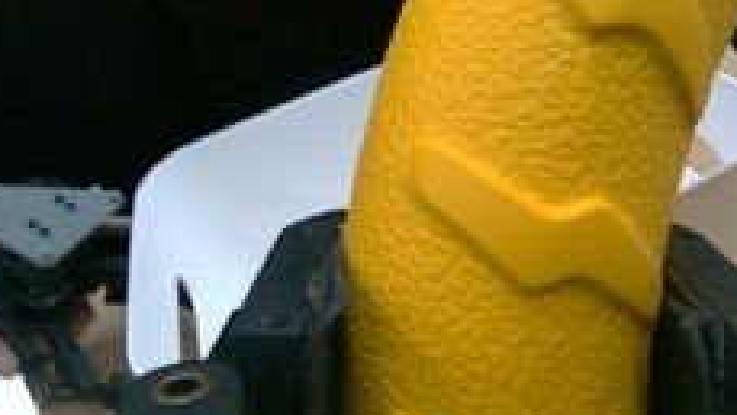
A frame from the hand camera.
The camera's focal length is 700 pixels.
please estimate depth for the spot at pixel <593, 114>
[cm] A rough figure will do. roughly 7 cm
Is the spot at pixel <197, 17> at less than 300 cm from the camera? yes
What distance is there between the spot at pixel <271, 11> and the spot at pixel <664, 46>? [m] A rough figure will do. roughly 1.32 m
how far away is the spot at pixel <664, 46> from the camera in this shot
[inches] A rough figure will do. roughly 3 in
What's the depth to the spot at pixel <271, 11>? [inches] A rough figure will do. roughly 52 in
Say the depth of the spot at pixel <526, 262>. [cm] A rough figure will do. roughly 7 cm
